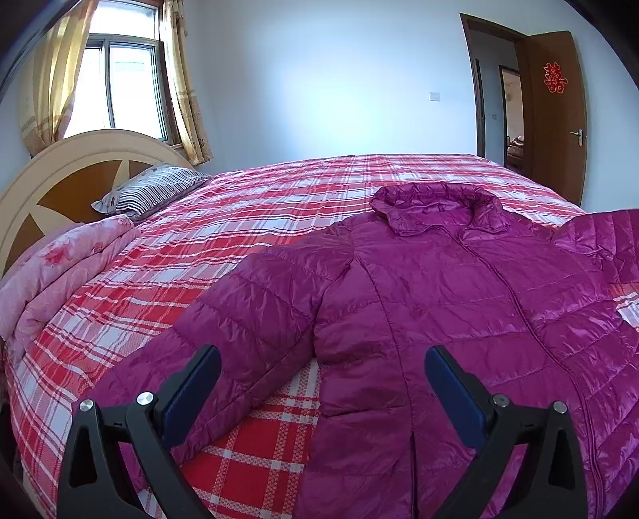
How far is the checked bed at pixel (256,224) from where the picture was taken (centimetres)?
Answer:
It's 50.2 centimetres away.
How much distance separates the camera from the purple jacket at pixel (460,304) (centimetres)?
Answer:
It's roughly 20.4 centimetres from the lens.
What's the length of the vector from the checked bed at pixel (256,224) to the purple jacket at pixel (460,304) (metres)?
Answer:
I get 0.423 metres.
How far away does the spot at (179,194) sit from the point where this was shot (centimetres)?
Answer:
102.8 centimetres from the camera.
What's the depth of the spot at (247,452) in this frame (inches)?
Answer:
5.6 inches.
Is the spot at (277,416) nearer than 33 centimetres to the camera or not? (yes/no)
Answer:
Yes.
